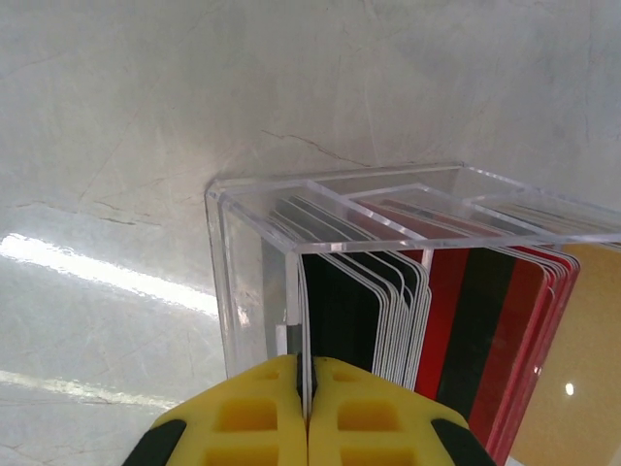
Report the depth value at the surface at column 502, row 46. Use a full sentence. The distance from the camera to the surface at column 502, row 46 is 12.9 cm.
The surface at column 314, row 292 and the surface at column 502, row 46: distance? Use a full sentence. The surface at column 314, row 292 and the surface at column 502, row 46 sit about 10.7 cm from each other.
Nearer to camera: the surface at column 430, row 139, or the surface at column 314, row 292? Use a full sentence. Between the surface at column 314, row 292 and the surface at column 430, row 139, the nearer to the camera turns out to be the surface at column 314, row 292.
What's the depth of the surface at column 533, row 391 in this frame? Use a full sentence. The camera is separated from the surface at column 533, row 391 by 10.9 cm.
